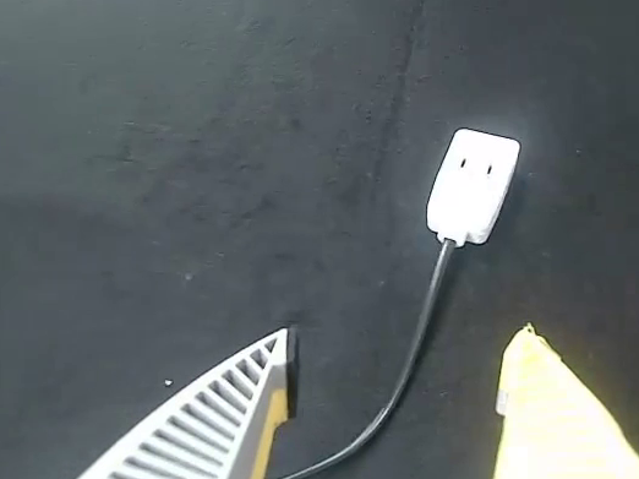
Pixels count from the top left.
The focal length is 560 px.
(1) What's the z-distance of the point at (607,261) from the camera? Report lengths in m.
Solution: That's 0.234 metres.
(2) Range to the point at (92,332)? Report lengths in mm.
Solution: 254 millimetres from the camera.
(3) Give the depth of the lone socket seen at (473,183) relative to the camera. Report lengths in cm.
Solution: Roughly 24.0 centimetres.
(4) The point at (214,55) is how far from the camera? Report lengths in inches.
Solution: Close to 12.2 inches.
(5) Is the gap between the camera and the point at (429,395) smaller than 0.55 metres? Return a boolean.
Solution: true
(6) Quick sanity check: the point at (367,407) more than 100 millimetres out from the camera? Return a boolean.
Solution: true
